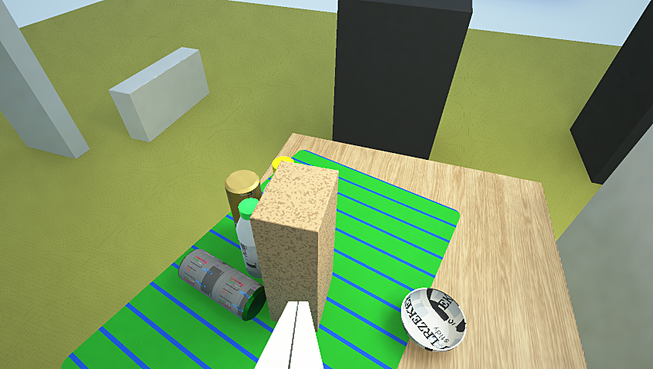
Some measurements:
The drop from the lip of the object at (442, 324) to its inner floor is 2.7 cm.
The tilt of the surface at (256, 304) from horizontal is 90 degrees.
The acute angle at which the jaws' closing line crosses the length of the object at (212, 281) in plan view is 32 degrees.
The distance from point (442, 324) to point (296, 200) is 30.4 cm.
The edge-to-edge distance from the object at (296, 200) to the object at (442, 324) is 10.9 cm.
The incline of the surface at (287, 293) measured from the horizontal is 90 degrees.
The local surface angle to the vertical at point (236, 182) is 90 degrees.
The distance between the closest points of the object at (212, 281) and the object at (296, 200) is 1.4 cm.
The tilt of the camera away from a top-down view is 47 degrees.
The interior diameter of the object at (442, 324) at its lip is 8.5 cm.
